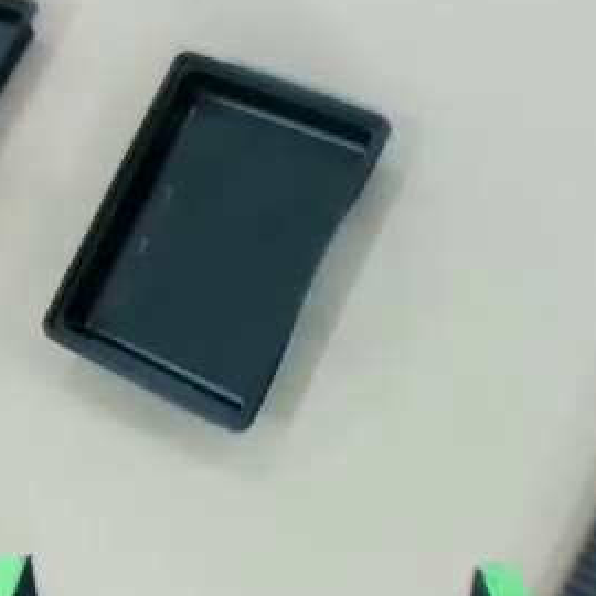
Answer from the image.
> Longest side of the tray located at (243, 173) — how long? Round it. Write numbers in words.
nineteen centimetres
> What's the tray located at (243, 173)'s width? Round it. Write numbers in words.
thirteen centimetres
